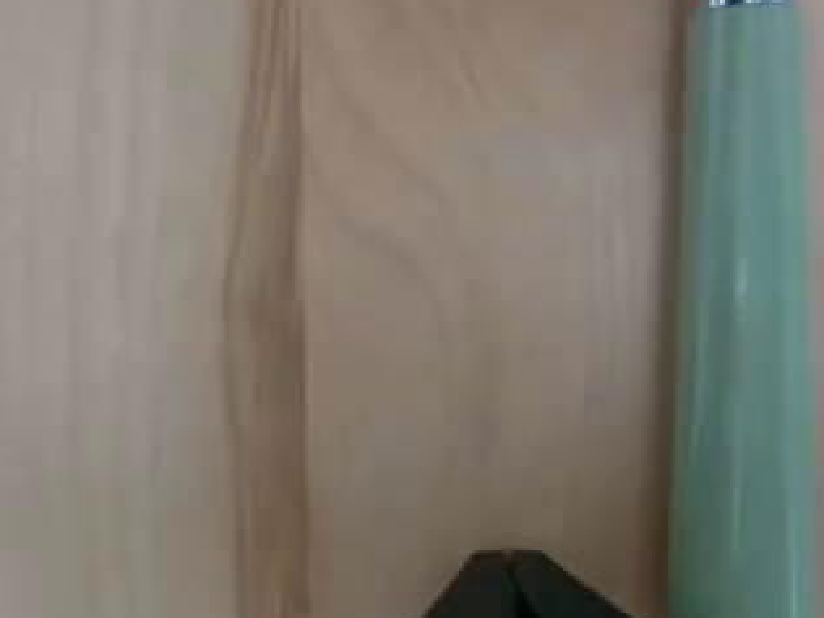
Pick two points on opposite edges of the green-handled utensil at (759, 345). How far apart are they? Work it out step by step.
Physical span ~ 1.5 cm
Edges: (676, 345), (812, 345)
Apparent span = 812 - 676 = 136 px
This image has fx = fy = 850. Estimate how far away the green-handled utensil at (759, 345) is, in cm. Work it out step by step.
Distance from the camera = focal length * physical span / apparent span = 850 * 1.5 / 136 = 9.4 cm
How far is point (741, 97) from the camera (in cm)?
9.1
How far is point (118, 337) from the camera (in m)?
0.099
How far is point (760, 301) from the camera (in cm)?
9.4
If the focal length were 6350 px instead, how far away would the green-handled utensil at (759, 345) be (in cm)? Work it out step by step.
Distance from the camera = focal length * physical span / apparent span = 6350 * 1.5 / 136 = 70.0 cm
